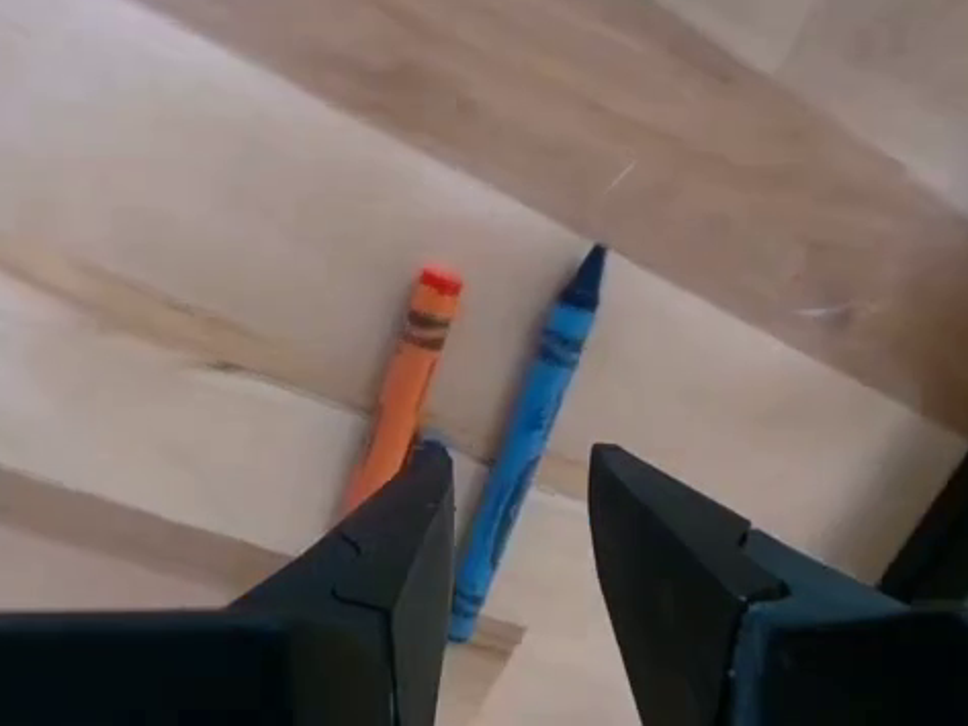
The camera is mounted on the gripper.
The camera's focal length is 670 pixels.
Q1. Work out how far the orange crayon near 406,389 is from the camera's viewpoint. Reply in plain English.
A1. From where the picture was taken, the orange crayon near 406,389 is about 132 millimetres away.

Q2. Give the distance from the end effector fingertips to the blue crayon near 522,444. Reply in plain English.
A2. The straight-line distance between the gripper tips and the blue crayon near 522,444 is 30 millimetres.

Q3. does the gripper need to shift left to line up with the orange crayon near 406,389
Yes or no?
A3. yes

